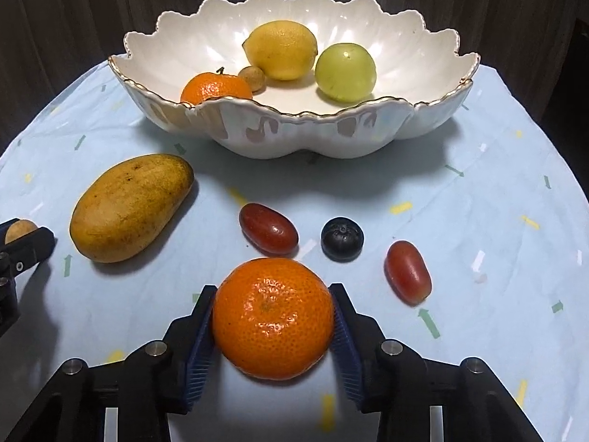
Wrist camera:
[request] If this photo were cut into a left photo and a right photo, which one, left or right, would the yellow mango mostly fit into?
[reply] left
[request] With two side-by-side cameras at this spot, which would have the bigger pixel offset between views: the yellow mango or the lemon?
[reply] the yellow mango
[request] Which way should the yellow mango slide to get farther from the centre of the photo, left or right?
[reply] left
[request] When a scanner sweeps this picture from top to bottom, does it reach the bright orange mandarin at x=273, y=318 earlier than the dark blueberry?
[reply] no
